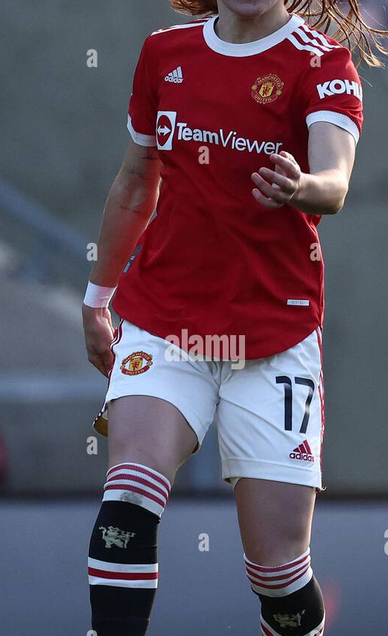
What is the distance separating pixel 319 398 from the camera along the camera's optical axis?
141 inches

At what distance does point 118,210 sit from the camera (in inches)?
148

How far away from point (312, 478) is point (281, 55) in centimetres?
97

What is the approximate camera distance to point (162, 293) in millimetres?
3536

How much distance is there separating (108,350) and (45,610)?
2.84 m

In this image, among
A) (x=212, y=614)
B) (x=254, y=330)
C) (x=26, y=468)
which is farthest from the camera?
(x=26, y=468)

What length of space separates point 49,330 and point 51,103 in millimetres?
1793

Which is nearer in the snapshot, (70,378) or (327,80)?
(327,80)

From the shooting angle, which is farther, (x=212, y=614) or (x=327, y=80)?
(x=212, y=614)

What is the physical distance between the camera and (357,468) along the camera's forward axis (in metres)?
10.1

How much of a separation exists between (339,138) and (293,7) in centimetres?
56

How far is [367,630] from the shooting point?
653 centimetres

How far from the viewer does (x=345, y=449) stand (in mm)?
10184

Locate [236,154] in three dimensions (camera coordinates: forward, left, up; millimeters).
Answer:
(3472, -95, 367)

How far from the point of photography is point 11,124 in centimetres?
1080

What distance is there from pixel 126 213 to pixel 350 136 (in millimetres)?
629

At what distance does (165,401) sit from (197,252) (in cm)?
36

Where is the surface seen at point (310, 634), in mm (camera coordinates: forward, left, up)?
(3583, -273, -742)

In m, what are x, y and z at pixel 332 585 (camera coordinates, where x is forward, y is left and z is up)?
(6.55, -0.59, -1.15)

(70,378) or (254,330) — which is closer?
(254,330)

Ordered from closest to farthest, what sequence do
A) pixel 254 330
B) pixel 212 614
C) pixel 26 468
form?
1. pixel 254 330
2. pixel 212 614
3. pixel 26 468

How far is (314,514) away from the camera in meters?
6.64

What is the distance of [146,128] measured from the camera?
3690 mm
